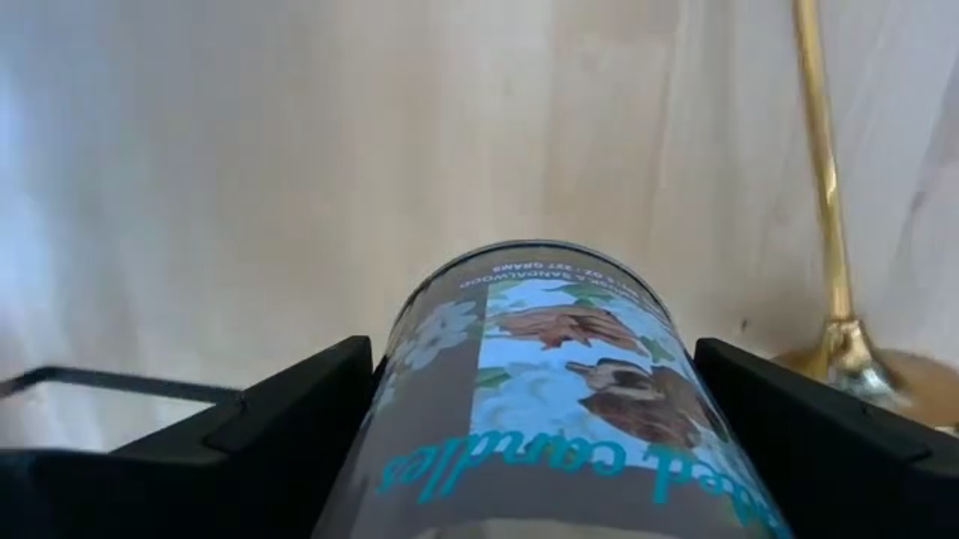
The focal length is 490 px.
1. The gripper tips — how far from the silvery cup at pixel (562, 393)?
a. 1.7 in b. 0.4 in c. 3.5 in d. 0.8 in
a
